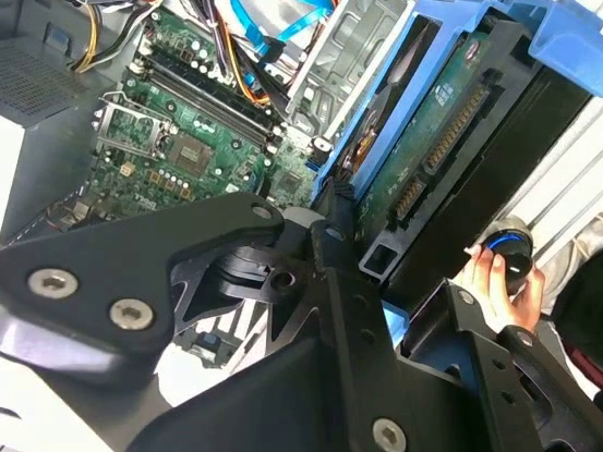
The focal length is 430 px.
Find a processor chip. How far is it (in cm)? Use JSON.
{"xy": [190, 155], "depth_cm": 47.5}
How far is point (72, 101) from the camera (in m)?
0.379
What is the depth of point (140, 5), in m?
0.397
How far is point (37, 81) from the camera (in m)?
0.372
